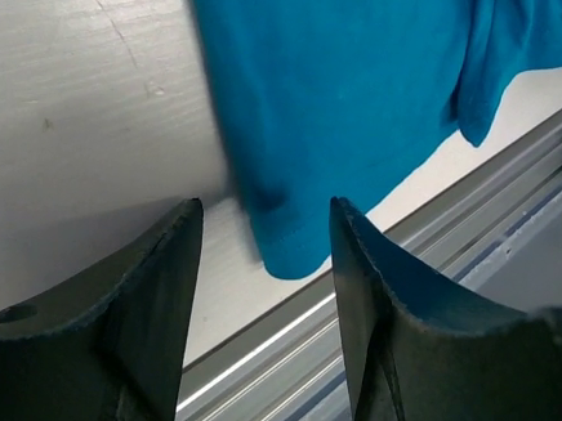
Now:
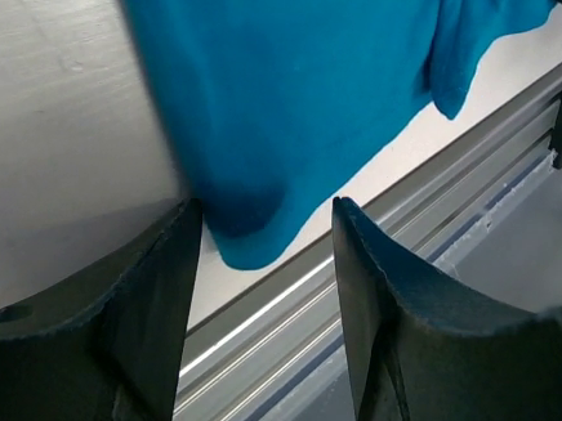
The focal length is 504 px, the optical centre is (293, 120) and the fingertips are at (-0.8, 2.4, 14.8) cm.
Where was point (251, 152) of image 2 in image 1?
[298, 172]
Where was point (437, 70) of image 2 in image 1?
[464, 101]
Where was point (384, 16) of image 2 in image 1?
[418, 51]
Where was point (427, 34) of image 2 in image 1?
[455, 69]
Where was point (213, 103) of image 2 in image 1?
[268, 126]
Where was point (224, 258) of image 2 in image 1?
[268, 268]
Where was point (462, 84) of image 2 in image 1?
[486, 114]
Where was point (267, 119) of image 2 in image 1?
[312, 141]
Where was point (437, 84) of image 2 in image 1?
[464, 114]
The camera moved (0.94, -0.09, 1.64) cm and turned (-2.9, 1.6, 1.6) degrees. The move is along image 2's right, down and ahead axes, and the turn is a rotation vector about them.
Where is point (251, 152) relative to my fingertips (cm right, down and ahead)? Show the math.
Match in image 1: (298, 172)
Lens distortion: small
Without the rotation = (298, 172) rotated by (2.9, -1.6, -1.6) degrees = (285, 146)
Shift in x = 285 − 251 = 34 px
Pixels from centre = 285 − 293 = -8 px
Depth = (focal length × move right − pixels from centre × move ahead) ÷ shift = (504 × 0.94 − (-8) × 1.64) ÷ 34 = (473.76 − (-13.12)) ÷ 34 = 486.88 ÷ 34 = 14.3 cm
Right of the camera = (x − centre x) × depth ÷ focal length = (251 − 293) × 14.3 ÷ 504 = -1.2 cm
Down from the camera = (y − centre y) × depth ÷ focal length = (152 − 120) × 14.3 ÷ 504 = 0.9 cm
Offset = (right, down, depth) − fingertips = (-1.2, 0.9, 14.3) − (-0.8, 2.4, 14.8) = (-0.4, -1.5, -0.5) cm
Between the fingers? maybe
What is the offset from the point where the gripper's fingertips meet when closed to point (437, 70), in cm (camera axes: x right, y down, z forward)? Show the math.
Match in image 1: (464, 101)
Lens distortion: small
Without the rotation = (464, 101) rotated by (2.9, -1.6, -1.6) degrees = (448, 71)
Shift in x = 448 − 437 = 11 px
Pixels from centre = 448 − 293 = 155 px
Depth = (focal length × move right − pixels from centre × move ahead) ÷ shift = (504 × 0.94 − 155 × 1.64) ÷ 11 = (473.76 − 254.2) ÷ 11 = 219.56 ÷ 11 = 20.0 cm
Right of the camera = (x − centre x) × depth ÷ focal length = (437 − 293) × 20.0 ÷ 504 = 5.7 cm
Down from the camera = (y − centre y) × depth ÷ focal length = (70 − 120) × 20.0 ÷ 504 = -2.0 cm
Offset = (right, down, depth) − fingertips = (5.7, -2.0, 20.0) − (-0.8, 2.4, 14.8) = (6.5, -4.4, 5.2) cm
Between the fingers? no
